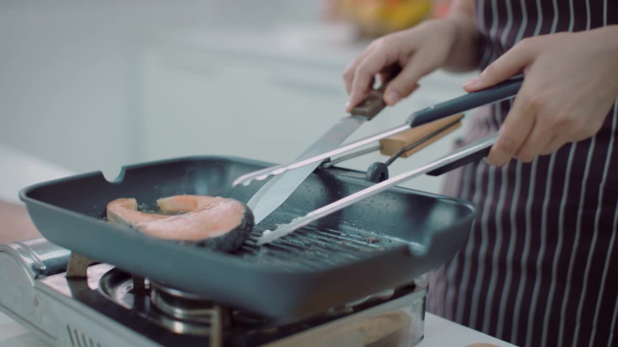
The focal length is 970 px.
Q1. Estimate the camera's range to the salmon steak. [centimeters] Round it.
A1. 75cm

